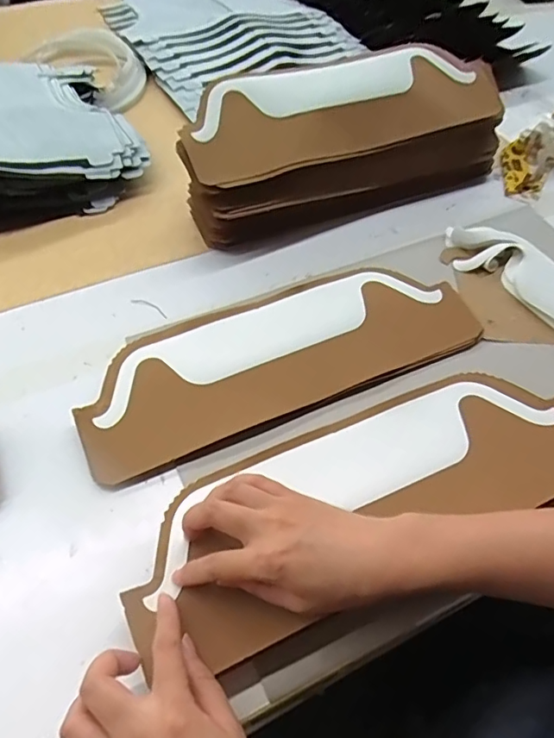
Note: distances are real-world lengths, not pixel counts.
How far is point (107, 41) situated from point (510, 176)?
67.8 cm

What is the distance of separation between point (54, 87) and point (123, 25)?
309 mm

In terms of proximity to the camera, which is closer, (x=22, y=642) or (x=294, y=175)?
(x=22, y=642)

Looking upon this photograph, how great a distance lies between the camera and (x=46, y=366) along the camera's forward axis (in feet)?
1.687

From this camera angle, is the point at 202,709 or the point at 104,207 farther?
the point at 104,207

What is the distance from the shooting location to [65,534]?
0.423 m

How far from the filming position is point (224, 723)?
308 millimetres

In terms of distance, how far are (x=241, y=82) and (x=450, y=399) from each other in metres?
0.429

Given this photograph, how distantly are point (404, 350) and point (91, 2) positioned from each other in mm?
913

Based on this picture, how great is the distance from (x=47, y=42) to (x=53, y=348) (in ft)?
2.136

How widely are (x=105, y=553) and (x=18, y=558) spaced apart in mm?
67

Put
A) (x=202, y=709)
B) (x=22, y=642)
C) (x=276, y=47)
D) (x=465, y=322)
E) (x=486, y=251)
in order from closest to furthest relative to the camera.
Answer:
(x=202, y=709), (x=22, y=642), (x=465, y=322), (x=486, y=251), (x=276, y=47)

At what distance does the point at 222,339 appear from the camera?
50.6 centimetres

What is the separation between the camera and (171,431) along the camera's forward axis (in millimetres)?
471

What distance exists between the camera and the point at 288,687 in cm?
36.2

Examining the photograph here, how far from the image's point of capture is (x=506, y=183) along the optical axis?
70.0 centimetres

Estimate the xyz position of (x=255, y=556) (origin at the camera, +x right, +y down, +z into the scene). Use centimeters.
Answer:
(-1.4, 12.3, 33.5)

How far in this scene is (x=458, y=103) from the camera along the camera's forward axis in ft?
2.106

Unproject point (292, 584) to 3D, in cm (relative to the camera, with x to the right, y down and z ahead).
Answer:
(1.0, 14.0, 33.2)

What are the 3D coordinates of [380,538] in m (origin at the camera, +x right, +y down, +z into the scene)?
(0.069, 0.113, 0.340)

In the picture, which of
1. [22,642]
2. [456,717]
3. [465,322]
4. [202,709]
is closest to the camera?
[202,709]

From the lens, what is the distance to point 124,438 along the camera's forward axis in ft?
1.527

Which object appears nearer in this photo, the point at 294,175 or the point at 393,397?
the point at 393,397
